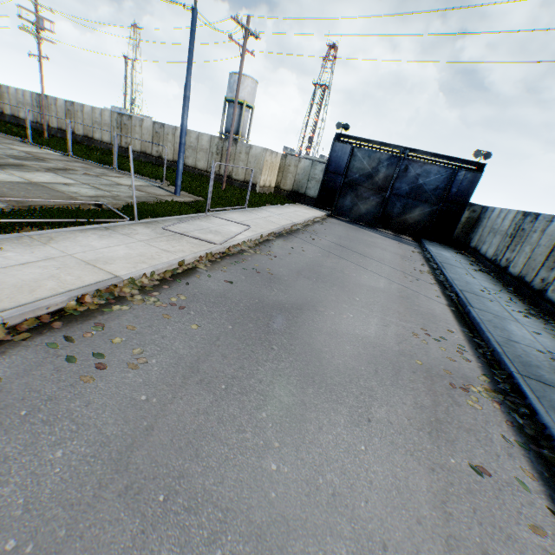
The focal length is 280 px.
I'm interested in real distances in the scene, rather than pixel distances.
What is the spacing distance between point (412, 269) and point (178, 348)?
11428 mm

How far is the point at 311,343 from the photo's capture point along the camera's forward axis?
521 cm

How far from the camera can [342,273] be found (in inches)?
378

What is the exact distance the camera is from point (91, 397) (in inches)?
125

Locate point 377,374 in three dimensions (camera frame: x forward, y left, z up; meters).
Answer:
(4.83, -1.74, -1.68)

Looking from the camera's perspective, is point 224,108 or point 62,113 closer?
point 62,113

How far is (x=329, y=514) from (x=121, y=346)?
130 inches

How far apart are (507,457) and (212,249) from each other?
24.4ft

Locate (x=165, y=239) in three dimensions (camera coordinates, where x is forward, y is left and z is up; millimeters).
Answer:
(7949, 3217, 1081)

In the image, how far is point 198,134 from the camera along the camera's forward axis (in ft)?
76.4

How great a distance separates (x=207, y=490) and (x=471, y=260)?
20160 mm

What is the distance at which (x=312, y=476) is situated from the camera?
116 inches

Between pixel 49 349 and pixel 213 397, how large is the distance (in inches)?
89.4

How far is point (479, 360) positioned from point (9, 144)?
25.5m

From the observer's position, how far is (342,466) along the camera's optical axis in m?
3.11

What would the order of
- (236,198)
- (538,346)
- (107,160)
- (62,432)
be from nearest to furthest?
(62,432), (538,346), (236,198), (107,160)

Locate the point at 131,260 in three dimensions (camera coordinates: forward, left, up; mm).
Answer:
(6199, 3264, 378)

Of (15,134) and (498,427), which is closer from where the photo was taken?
(498,427)

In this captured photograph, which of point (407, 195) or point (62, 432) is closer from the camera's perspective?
point (62, 432)

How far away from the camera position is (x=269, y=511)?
2553 millimetres

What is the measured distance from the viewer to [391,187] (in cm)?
2217

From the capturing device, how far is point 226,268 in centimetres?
760

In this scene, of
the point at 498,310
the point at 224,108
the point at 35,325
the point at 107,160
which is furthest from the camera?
the point at 224,108
